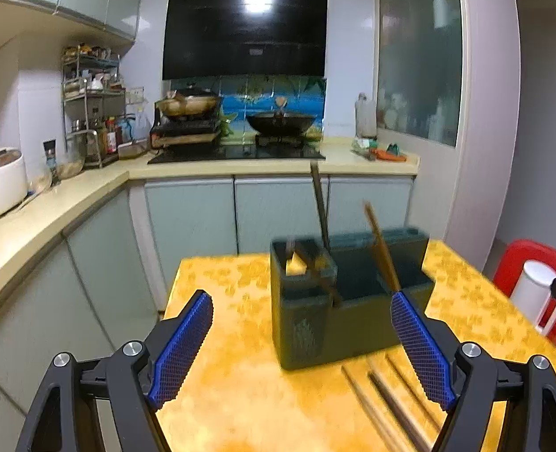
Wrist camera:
[INFO] pixel (x=360, y=296) behind pixel (x=232, y=393) (depth): 51 mm
[INFO] pixel (x=387, y=31) behind pixel (x=502, y=366) (depth): 1072 mm
[INFO] pixel (x=384, y=222) behind pixel (x=511, y=114) (depth): 457 mm
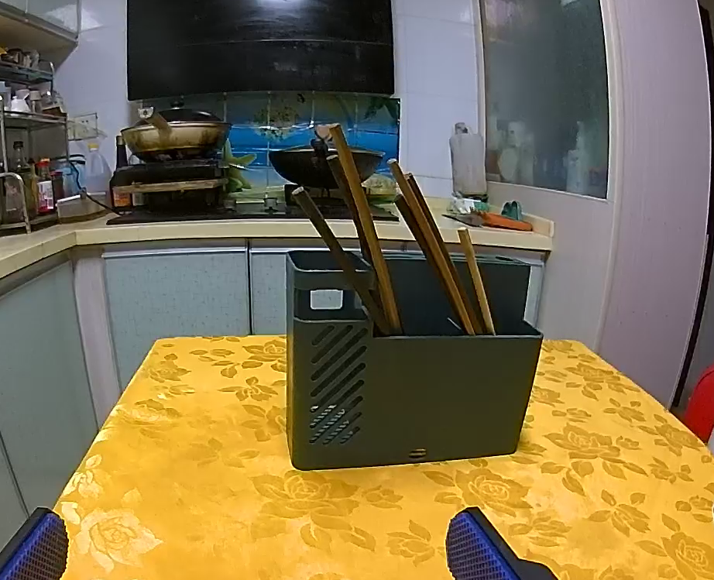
[INFO] pixel (x=431, y=206) behind pixel (x=37, y=301) (depth): 769 mm
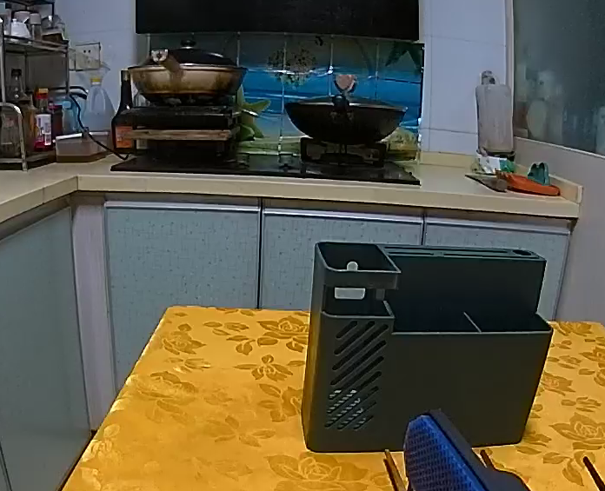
[INFO] pixel (x=307, y=286) behind pixel (x=380, y=406) (depth): 795 mm
